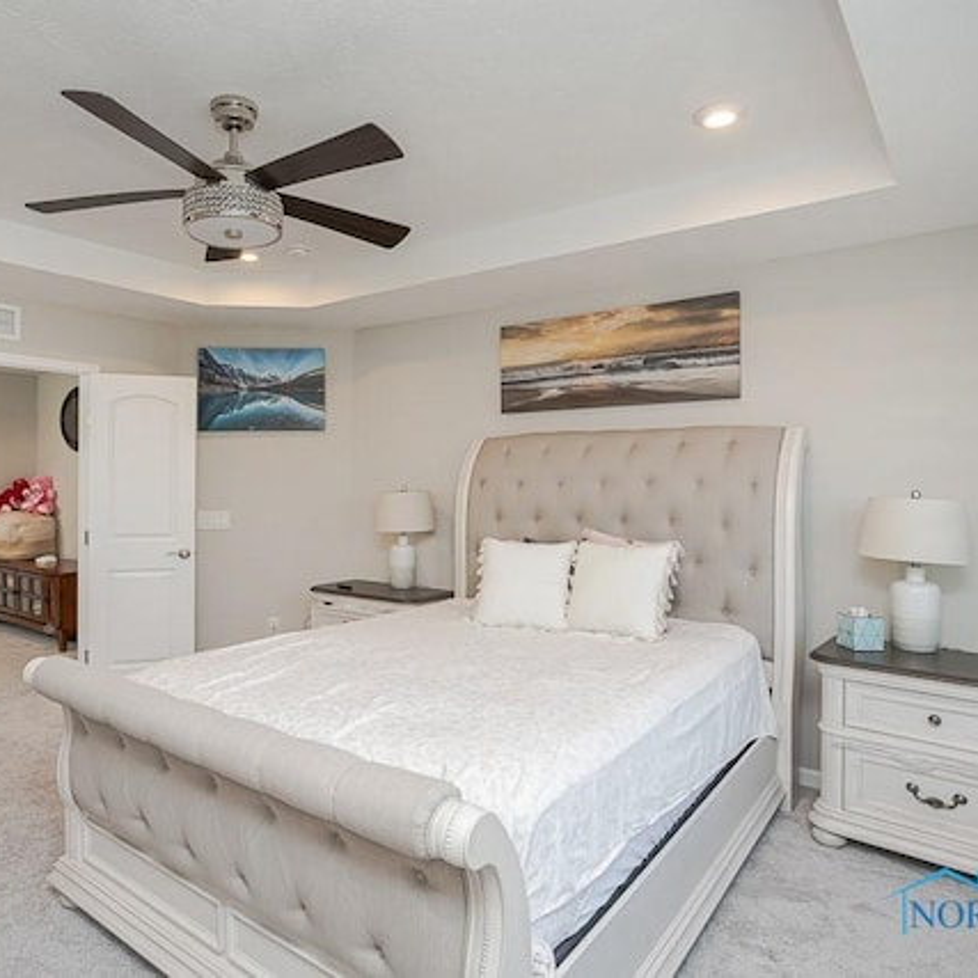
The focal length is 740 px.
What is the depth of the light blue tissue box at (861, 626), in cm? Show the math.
Opposite edges: (836, 630), (888, 630)
Physical size ≈ 19.9 cm
Size in the image = 888 - 836 = 52 px
Distance from the camera = focal length · physical size / size in the image = 740 · 19.9 / 52 = 283.2 cm
